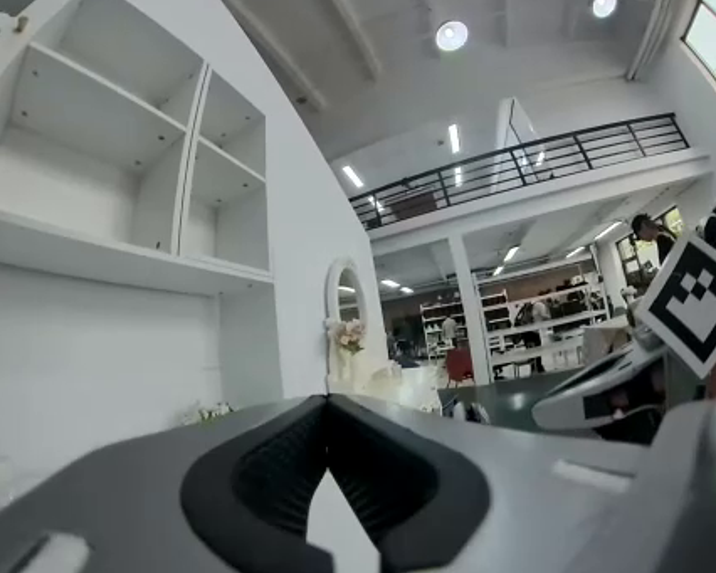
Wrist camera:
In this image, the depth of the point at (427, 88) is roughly 4.38 metres.
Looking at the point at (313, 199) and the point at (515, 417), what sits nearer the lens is the point at (313, 199).
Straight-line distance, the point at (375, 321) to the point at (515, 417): 1.77 metres.
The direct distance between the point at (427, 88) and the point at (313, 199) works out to 4.86 metres.
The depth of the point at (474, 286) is 3.89 metres.
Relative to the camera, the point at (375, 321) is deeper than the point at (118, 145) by 1.81 metres.
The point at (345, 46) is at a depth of 3.68 metres.
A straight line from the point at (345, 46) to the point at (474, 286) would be 4.98 metres long.
